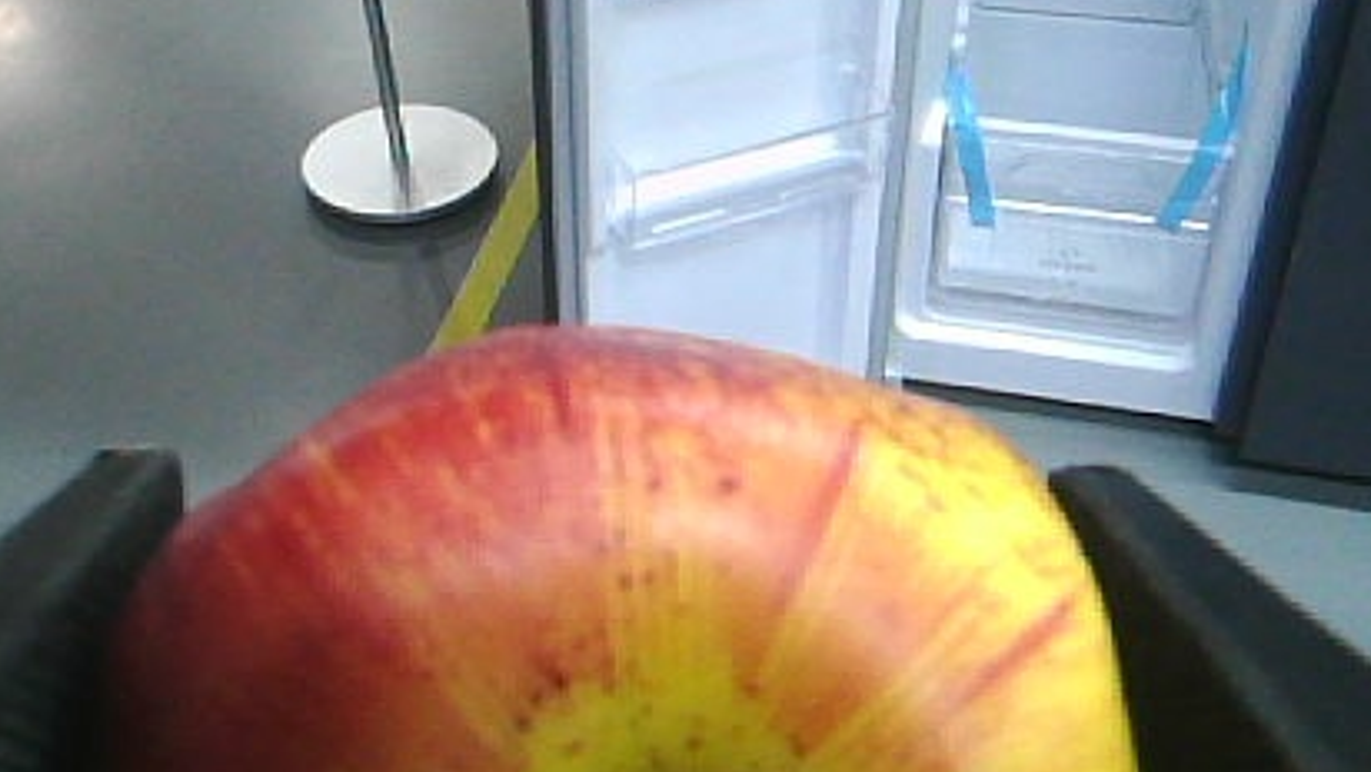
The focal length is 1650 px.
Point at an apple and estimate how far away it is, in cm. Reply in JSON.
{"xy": [630, 670], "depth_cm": 9.1}
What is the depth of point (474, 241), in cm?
219.7
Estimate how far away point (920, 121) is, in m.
1.665
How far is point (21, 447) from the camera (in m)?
1.889
